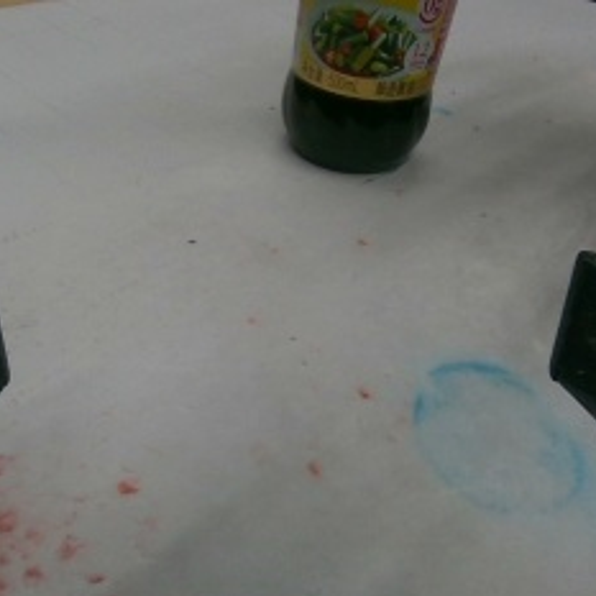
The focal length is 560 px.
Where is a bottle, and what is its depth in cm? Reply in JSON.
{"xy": [369, 44], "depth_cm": 25.9}
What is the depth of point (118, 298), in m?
0.220
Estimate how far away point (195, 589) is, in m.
0.145
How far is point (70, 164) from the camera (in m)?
0.286
